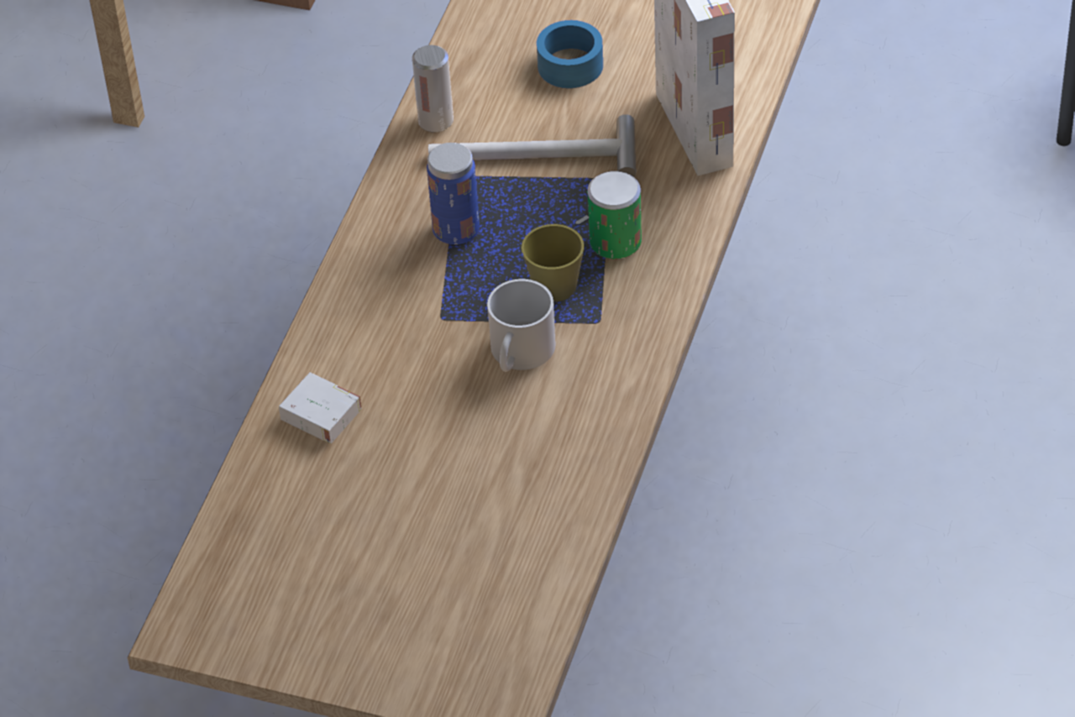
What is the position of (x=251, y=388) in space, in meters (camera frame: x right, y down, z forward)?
(-0.499, 0.052, 5.439)

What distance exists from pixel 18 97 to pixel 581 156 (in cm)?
176.0

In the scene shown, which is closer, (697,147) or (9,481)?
(697,147)

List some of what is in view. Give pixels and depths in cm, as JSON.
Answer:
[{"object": "mug", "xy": [521, 324], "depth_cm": 435.0}, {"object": "jar", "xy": [453, 193], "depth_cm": 438.0}]

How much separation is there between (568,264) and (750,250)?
1.339 m

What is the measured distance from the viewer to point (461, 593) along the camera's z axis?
4.045m

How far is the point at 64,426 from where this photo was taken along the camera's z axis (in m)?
5.399

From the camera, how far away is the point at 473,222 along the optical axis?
4441 mm

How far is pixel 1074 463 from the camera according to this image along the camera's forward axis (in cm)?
525.0

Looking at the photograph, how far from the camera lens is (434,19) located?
19.878ft

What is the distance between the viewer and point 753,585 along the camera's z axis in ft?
16.748

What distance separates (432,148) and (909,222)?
1.361 metres

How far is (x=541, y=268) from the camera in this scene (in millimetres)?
4316

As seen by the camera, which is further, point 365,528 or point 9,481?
point 9,481

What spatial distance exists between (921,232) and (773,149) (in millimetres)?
339

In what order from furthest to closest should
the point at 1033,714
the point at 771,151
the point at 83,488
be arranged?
the point at 771,151
the point at 83,488
the point at 1033,714

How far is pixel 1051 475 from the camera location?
206.05 inches

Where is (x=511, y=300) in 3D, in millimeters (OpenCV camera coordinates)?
(-35, -81, 4317)
